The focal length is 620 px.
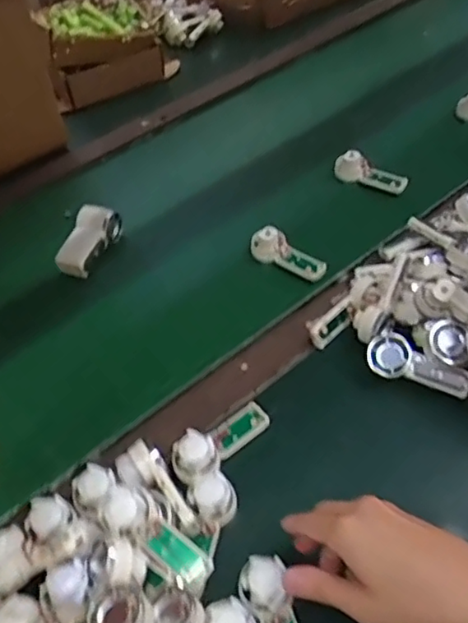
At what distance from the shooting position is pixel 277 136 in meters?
1.028

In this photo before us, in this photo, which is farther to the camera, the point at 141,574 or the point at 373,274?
the point at 373,274

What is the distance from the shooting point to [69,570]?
0.430 m

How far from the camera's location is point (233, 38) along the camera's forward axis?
1.116 metres

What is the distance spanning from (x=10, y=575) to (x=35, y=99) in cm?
63.4

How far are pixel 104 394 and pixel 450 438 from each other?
39.7cm

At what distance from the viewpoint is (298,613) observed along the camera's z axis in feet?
1.425

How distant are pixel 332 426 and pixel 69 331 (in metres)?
0.345

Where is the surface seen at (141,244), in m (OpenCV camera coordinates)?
(-0.144, -0.104, 0.967)

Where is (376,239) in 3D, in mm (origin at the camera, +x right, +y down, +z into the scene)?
(187, -94, 817)

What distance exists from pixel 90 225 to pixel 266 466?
37.1 centimetres

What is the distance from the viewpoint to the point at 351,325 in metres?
0.608

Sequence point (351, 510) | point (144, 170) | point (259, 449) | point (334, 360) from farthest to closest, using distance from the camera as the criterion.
point (144, 170), point (334, 360), point (259, 449), point (351, 510)

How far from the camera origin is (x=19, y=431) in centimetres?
72.9

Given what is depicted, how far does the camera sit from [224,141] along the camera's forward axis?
1.027 meters

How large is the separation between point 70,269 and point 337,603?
47.1 cm

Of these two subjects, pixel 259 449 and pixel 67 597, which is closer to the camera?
pixel 67 597

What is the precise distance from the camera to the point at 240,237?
92.1 cm

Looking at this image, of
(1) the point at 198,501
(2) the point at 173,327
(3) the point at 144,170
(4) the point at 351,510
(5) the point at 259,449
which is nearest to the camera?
(4) the point at 351,510

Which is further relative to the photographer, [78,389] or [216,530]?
[78,389]

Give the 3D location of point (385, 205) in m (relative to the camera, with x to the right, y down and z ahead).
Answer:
(0.192, -0.134, 0.793)

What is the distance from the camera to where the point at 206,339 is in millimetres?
711

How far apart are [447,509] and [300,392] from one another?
0.156 metres
